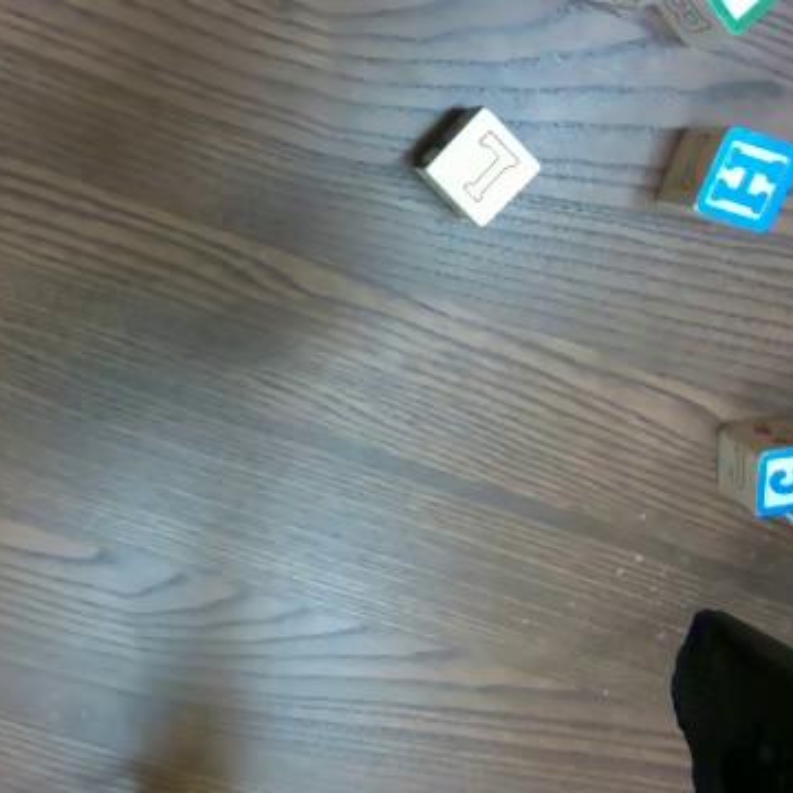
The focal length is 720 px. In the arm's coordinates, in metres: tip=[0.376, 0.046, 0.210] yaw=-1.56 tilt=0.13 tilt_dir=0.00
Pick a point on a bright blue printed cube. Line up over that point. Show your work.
Bright blue printed cube: at (736, 168)
Where the gripper would land: (293, 313)
Gap right in the image ≈ 0.157 m
Gap up in the image ≈ 0.061 m
Image right, in the arm's axes = (cos(yaw), sin(yaw)) = (cos(-1.56), sin(-1.56)) = (0.011, -1.000)
Image up, in the arm's axes = (-sin(yaw), cos(yaw)) = (1.000, 0.011)
Move = gap right × image right + gap up × image up = 0.157 × (0.011, -1.000) + 0.061 × (1.000, 0.011) = (0.063, -0.156) m
Target = tip + move = (0.376, 0.046) + (0.063, -0.156) = (0.439, -0.110) m
Distance to move = √(0.063² + (-0.156)²) = 0.168 m
Lined up before the move (within 0.02 m)? 0.168 ≥ 0.02, so no
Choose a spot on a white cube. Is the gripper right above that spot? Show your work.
White cube: at (481, 166)
Where the gripper would land: (293, 313)
Gap right in the image ≈ 0.067 m
Gap up in the image ≈ 0.060 m
Image right, in the arm's axes = (cos(yaw), sin(yaw)) = (cos(-1.56), sin(-1.56)) = (0.011, -1.000)
Image up, in the arm's axes = (-sin(yaw), cos(yaw)) = (1.000, 0.011)
Move = gap right × image right + gap up × image up = 0.067 × (0.011, -1.000) + 0.060 × (1.000, 0.011) = (0.061, -0.066) m
Target = tip + move = (0.376, 0.046) + (0.061, -0.066) = (0.437, -0.020) m
Distance to move = √(0.061² + (-0.066)²) = 0.090 m
Lined up (within 0.02 m)? 0.090 ≥ 0.02, so no
